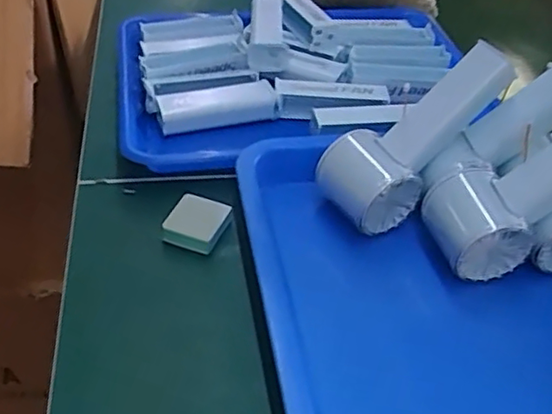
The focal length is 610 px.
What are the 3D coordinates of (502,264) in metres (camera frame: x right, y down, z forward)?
(0.151, 0.039, 0.415)

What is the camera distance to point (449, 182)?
425 mm

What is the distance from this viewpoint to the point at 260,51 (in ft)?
1.86

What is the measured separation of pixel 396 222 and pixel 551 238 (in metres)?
0.10

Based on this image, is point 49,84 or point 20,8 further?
point 49,84

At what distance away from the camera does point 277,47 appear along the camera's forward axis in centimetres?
55.6

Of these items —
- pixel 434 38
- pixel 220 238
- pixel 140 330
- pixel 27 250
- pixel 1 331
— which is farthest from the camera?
pixel 1 331

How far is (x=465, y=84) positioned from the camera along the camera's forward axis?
0.42 m

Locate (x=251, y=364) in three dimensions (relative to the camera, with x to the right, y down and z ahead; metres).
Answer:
(-0.014, 0.092, 0.359)

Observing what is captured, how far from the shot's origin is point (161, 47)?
0.60 meters

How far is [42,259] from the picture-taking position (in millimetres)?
753

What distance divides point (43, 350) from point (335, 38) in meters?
0.59

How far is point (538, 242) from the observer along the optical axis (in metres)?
0.40

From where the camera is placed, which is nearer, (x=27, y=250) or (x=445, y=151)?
(x=445, y=151)

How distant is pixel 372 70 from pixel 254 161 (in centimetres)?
18.0

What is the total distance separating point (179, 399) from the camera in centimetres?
34.5

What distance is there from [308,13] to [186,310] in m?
0.35

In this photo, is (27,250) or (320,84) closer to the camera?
(320,84)

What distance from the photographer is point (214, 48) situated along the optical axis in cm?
58.8

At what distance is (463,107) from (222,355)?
0.23 metres

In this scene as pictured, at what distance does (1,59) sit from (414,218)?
0.37 meters

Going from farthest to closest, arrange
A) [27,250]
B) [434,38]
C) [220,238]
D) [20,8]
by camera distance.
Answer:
[27,250]
[434,38]
[20,8]
[220,238]

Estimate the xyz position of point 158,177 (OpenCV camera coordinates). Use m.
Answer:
(-0.093, -0.023, 0.483)
